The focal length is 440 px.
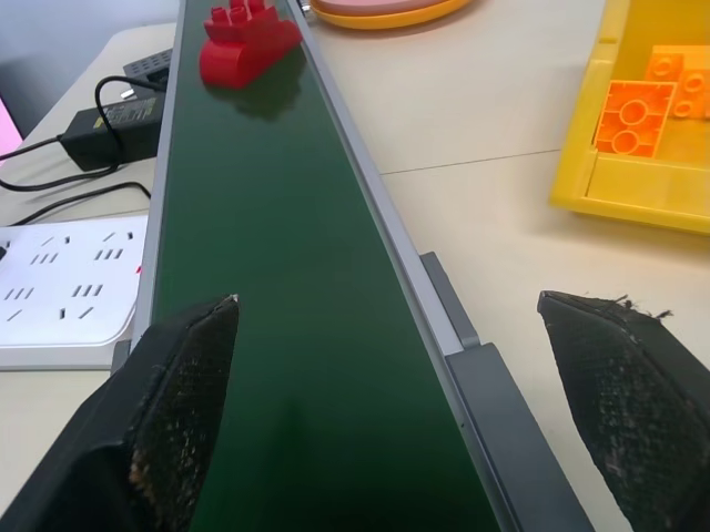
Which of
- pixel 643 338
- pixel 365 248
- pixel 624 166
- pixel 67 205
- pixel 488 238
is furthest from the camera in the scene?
pixel 67 205

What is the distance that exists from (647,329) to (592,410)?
0.063 feet

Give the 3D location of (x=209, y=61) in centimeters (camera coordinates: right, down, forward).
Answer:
(-8.8, -12.5, 26.2)

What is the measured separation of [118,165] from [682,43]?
0.41 m

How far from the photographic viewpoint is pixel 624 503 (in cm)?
7.2

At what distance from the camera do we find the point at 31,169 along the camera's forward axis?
38.3 cm

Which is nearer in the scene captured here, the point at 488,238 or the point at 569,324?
the point at 569,324

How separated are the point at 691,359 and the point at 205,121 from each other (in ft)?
0.77

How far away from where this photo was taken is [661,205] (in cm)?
18.8

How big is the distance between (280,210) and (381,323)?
0.07 meters

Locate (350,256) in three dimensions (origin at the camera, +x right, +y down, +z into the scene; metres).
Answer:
(-0.002, -0.004, 0.150)

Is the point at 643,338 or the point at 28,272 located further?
the point at 28,272

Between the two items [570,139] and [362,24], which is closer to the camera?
[570,139]

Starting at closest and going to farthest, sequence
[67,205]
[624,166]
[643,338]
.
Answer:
[643,338]
[624,166]
[67,205]

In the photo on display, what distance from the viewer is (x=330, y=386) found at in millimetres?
118

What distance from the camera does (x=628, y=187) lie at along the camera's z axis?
0.628ft

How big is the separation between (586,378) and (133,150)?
0.37 m

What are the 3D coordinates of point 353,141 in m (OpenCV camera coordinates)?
(-0.001, -0.057, 0.197)

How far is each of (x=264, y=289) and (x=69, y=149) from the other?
30.1 centimetres

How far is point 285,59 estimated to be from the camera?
0.908ft

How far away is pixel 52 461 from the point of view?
0.180 ft

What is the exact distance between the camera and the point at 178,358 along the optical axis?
0.07 metres

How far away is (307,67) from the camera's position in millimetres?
263
